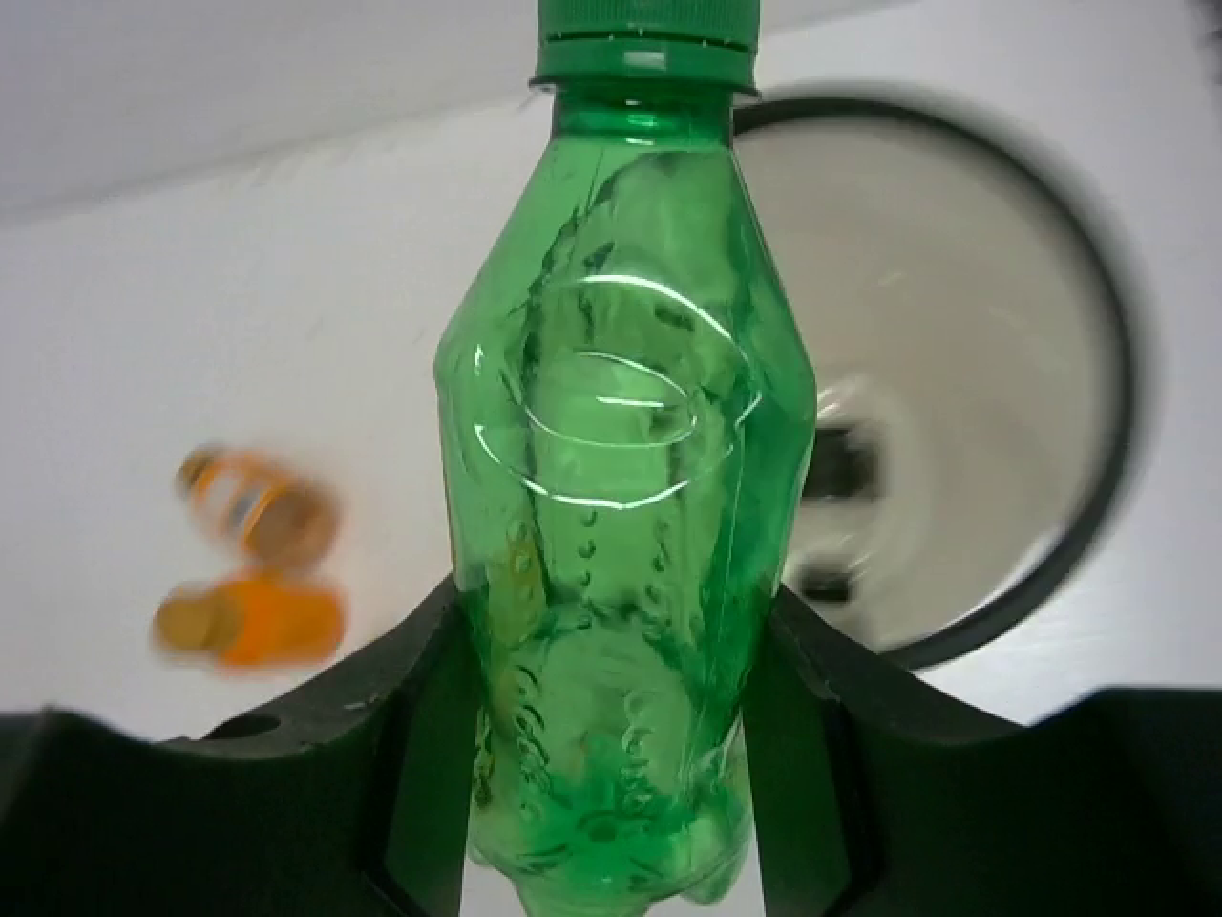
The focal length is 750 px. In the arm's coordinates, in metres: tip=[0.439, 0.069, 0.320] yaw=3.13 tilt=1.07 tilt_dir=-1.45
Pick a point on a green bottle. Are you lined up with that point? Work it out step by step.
Green bottle: pixel (621, 495)
Going straight down, the gripper lands at: (610, 581)
Gap right in the picture ~ 0.015 m
Gap up in the picture ~ 0.008 m
Picture right, in the arm's axes = (cos(yaw), sin(yaw)) = (cos(3.13), sin(3.13)) = (-1.000, 0.012)
Picture up, in the arm's axes = (-sin(yaw), cos(yaw)) = (-0.012, -1.000)
Move = gap right * picture right + gap up * picture up = 0.015 * (-1.000, 0.012) + 0.008 * (-0.012, -1.000) = (-0.015, -0.008) m
New position = tip + move = (0.439, 0.069) + (-0.015, -0.008) = (0.424, 0.061) m
Distance to move = sqrt((-0.015)**2 + (-0.008)**2) = 0.017 m
Lined up (within 0.02 m)? 0.017 < 0.02, so yes
